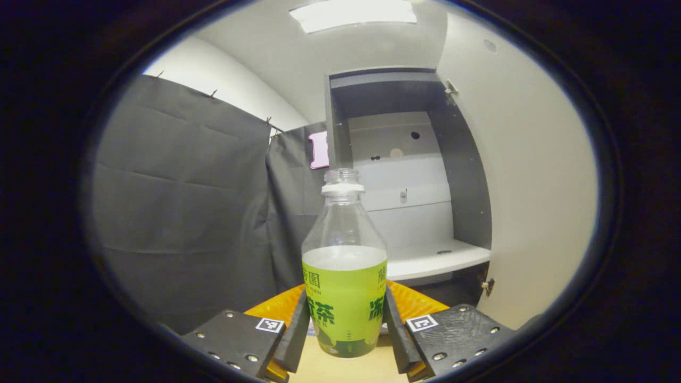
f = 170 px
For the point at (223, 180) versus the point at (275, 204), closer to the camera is the point at (223, 180).
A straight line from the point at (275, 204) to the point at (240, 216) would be 0.26 m long.
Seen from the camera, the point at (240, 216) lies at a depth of 0.89 m.
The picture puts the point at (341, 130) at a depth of 0.50 m.
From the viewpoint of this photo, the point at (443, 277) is 0.52 m away.
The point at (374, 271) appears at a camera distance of 0.09 m.
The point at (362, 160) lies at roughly 0.66 m from the camera.
